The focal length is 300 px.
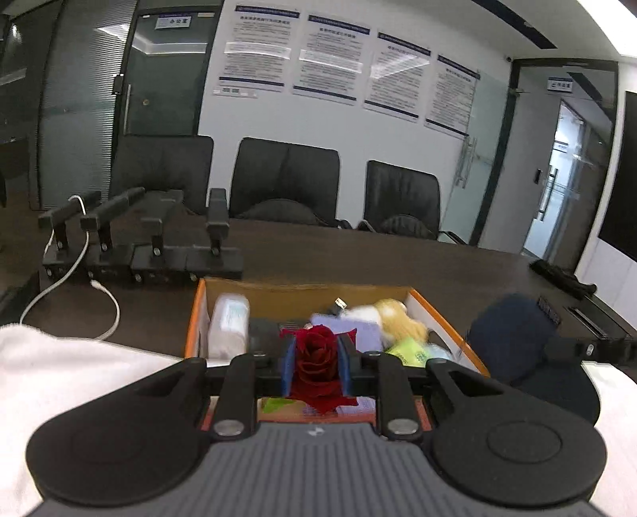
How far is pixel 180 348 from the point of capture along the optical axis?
1.123ft

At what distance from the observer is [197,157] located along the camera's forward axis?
1.17 metres

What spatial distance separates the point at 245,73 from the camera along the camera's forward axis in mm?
2152

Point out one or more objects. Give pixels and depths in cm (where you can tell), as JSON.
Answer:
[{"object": "white cloth", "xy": [60, 366]}, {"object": "white tissue pack", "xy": [229, 324], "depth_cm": 31.1}]

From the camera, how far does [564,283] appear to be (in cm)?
84.1

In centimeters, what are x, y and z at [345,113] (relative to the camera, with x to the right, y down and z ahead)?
(26.1, -140.8, 246.1)

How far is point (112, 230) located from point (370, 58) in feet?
8.71

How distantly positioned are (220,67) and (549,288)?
278.3cm

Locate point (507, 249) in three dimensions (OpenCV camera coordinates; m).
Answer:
(2.599, -0.240, 3.457)

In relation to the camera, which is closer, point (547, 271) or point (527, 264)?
point (547, 271)

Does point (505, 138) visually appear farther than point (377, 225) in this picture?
Yes

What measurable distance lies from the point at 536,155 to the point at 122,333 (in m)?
4.32

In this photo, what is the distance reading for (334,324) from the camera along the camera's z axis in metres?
0.35

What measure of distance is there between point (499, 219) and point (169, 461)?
13.064 ft

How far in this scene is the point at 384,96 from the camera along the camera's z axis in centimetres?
242.4

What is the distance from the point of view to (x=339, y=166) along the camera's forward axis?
4.288 ft

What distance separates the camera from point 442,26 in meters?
2.08

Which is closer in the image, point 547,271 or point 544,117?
point 547,271
